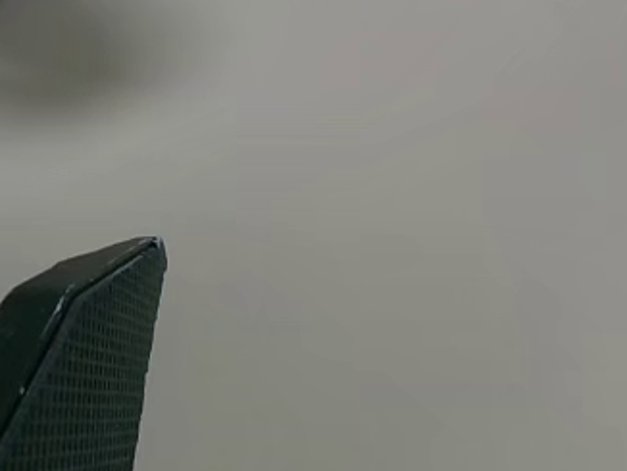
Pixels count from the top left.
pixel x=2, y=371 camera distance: 6.8 cm
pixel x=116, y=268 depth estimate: 9.0 cm
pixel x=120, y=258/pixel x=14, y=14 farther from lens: Pixel x=14, y=14
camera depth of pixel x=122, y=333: 9.0 cm
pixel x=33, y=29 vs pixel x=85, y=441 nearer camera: Pixel x=85, y=441
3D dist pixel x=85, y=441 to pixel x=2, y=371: 1.3 cm
